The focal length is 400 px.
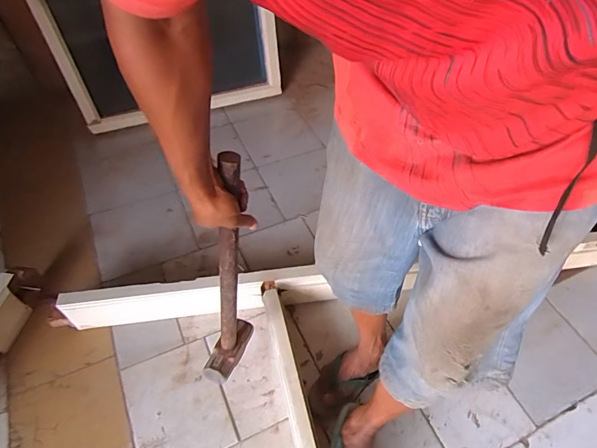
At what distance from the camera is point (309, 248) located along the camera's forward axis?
1334 millimetres

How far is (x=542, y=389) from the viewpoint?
37.77 inches

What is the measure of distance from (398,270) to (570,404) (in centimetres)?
71.4

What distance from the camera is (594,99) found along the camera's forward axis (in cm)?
27.7

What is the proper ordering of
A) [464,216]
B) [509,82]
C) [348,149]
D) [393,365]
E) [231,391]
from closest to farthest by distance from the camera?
1. [509,82]
2. [464,216]
3. [348,149]
4. [393,365]
5. [231,391]

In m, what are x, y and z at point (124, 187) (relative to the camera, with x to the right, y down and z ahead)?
(-0.596, -0.119, 1.444)

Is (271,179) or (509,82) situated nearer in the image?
(509,82)

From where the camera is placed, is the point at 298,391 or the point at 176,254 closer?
the point at 298,391

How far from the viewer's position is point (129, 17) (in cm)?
37.5

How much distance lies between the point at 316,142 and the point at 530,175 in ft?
4.715

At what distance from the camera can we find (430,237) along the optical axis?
0.520 meters

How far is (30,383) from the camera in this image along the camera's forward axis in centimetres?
102.6

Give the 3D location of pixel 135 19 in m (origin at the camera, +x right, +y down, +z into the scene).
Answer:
(-0.140, -0.177, 0.378)

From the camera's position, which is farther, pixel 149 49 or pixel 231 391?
pixel 231 391

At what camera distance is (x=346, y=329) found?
1.079 meters

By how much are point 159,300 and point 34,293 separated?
1.229ft

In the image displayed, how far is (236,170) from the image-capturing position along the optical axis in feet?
1.966

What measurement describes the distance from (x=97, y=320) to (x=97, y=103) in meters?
0.929

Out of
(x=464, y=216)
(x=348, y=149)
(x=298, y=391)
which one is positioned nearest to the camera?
(x=464, y=216)

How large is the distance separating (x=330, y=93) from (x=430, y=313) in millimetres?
1637

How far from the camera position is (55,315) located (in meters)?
1.063

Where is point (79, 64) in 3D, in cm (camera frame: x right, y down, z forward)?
(-77.2, -55.8, 153.8)

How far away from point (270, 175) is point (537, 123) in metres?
1.197
